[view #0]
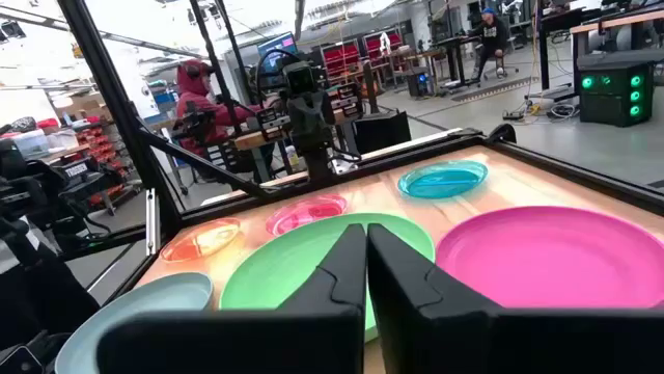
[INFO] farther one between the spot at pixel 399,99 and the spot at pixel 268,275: The spot at pixel 399,99
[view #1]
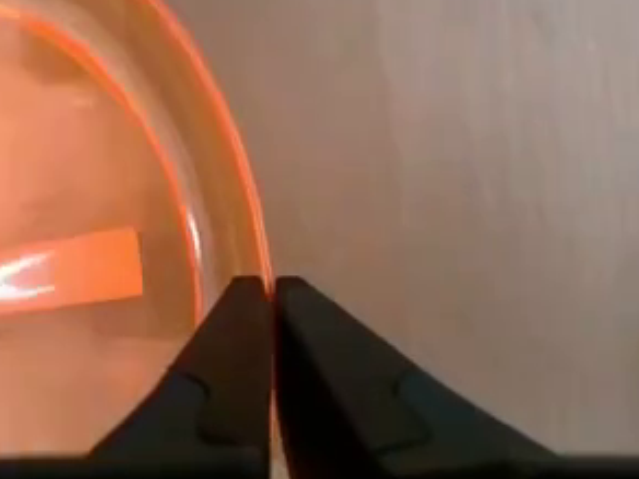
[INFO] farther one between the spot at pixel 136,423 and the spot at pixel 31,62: The spot at pixel 31,62
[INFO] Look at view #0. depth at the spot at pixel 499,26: 15 feet
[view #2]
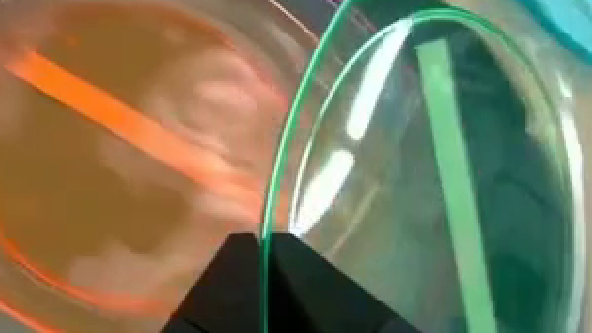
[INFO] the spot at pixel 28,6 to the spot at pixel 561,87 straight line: 1 foot
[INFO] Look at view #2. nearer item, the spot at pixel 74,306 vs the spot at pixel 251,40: The spot at pixel 74,306
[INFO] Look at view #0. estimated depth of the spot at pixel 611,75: 9 feet
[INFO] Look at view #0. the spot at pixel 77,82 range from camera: 13 feet
